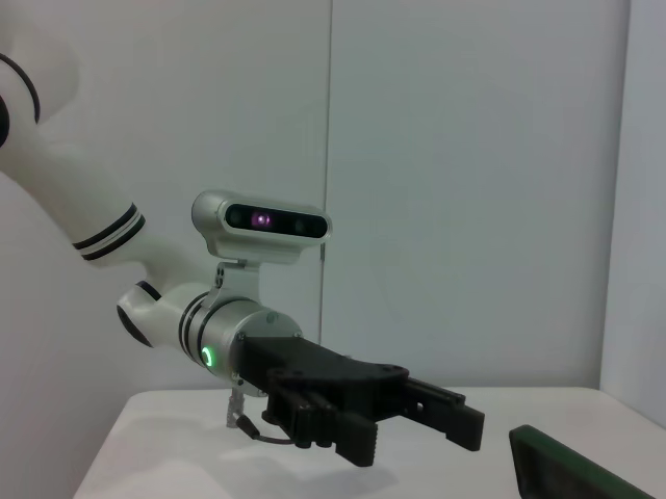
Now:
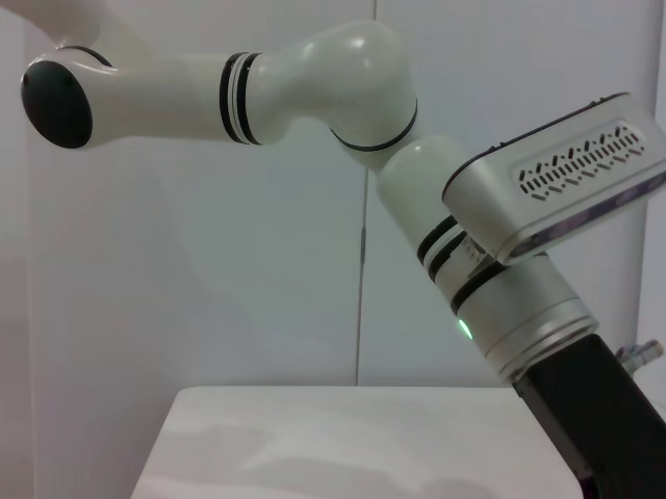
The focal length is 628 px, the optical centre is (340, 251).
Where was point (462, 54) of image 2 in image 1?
[424, 44]
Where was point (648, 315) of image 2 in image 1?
[616, 312]
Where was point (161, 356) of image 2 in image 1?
[112, 360]
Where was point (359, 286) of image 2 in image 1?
[320, 285]
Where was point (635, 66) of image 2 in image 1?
[603, 56]
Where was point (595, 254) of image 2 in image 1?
[562, 250]
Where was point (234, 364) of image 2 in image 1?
[189, 368]
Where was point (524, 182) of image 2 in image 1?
moved
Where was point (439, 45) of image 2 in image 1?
[400, 34]
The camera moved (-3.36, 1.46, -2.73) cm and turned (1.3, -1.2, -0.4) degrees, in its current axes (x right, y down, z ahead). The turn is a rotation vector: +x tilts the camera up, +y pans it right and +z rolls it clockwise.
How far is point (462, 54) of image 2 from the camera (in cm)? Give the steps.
In image 1: (424, 44)
Lens distortion: small
Without the rotation = (424, 44) rotated by (-1.3, 1.2, 0.4) degrees = (438, 60)
Disparity in x = 438 - 462 = -24 px
Pixels from centre = 438 - 340 = 98 px
Depth = (focal length × move right - pixels from centre × move ahead) / disparity = (628 × (-3.36) - 98 × (-2.73)) / (-24) = (-2110.08 - (-267.54)) / (-24) = -1842.54 / (-24) = 76.8 cm
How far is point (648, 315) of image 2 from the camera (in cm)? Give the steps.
In image 1: (616, 312)
Lens distortion: small
Without the rotation = (616, 312) rotated by (-1.3, 1.2, 0.4) degrees = (632, 329)
Disparity in x = 632 - 648 = -16 px
Pixels from centre = 632 - 340 = 292 px
Depth = (focal length × move right - pixels from centre × move ahead) / disparity = (628 × (-3.36) - 292 × (-2.73)) / (-16) = (-2110.08 - (-797.16)) / (-16) = -1312.92 / (-16) = 82.1 cm
